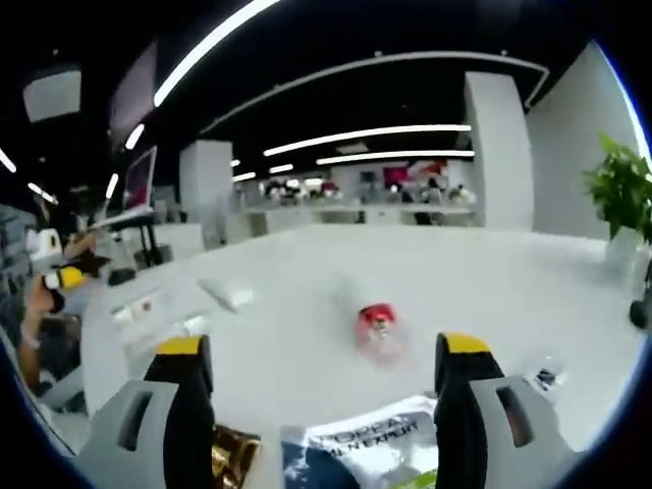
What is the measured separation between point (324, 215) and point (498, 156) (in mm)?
2505

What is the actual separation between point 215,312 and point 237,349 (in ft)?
0.362

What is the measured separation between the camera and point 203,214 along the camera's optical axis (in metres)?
3.698

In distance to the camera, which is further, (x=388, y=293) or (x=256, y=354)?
(x=388, y=293)

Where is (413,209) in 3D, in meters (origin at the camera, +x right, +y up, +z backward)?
(1.052, 0.401, -2.384)

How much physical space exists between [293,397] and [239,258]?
53.0 centimetres

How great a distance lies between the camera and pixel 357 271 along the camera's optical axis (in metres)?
0.462

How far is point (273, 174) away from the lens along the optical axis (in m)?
4.772

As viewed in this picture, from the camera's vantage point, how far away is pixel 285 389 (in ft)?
0.488

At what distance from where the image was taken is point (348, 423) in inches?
4.36

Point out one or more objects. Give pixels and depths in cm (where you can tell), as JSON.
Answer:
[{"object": "gold foil packet", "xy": [232, 454]}, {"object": "sachets", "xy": [357, 454]}, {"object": "flat white tube", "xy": [240, 296], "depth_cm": 30.3}]

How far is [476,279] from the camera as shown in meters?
0.347

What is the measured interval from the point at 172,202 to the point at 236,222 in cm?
171.7

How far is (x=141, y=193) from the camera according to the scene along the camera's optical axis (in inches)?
23.98

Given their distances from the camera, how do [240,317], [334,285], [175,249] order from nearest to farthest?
1. [240,317]
2. [334,285]
3. [175,249]

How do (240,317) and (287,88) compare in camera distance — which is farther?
(287,88)

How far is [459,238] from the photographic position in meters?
0.729

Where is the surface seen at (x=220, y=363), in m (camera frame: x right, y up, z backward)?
(-0.104, -0.120, -0.175)
